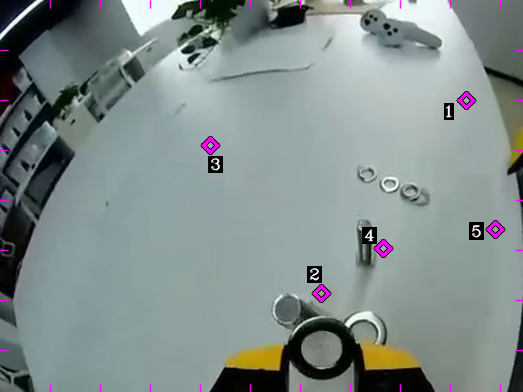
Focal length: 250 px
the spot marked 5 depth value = 15.4cm.
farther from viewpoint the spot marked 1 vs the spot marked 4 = The spot marked 1.
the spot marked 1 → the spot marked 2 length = 33.5cm.
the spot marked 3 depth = 36.9cm.
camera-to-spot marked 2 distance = 18.9cm.
